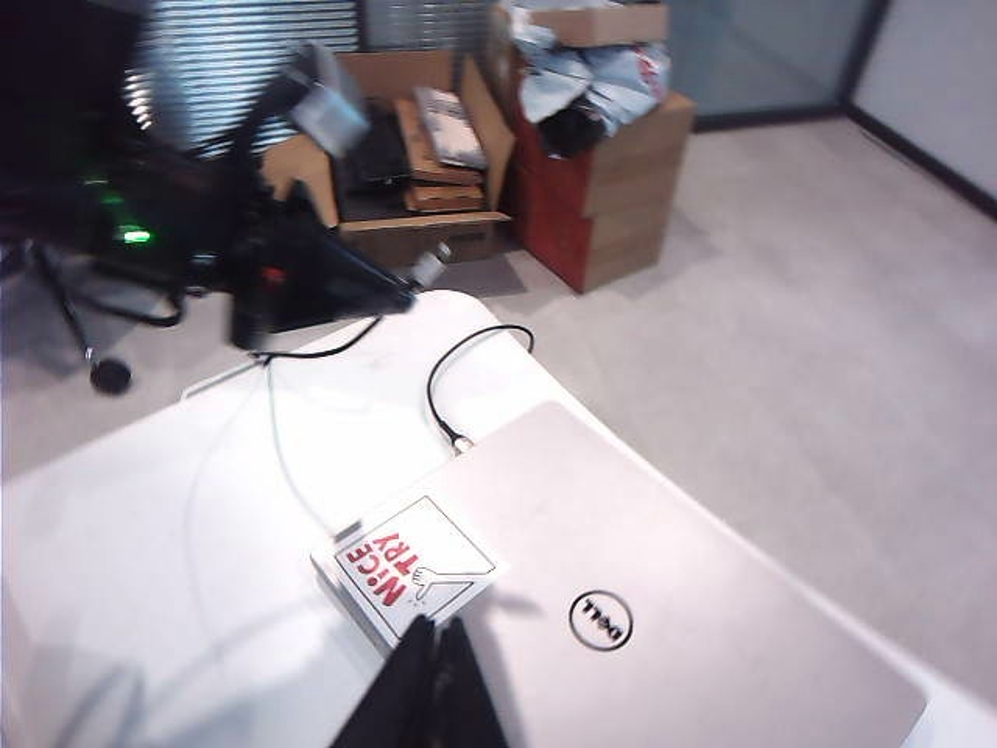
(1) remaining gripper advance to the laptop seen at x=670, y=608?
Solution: About 24.8 centimetres, forward only.
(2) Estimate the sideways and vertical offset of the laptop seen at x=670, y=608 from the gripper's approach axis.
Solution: Move the gripper 10.8 centimetres right and 28.5 centimetres down.
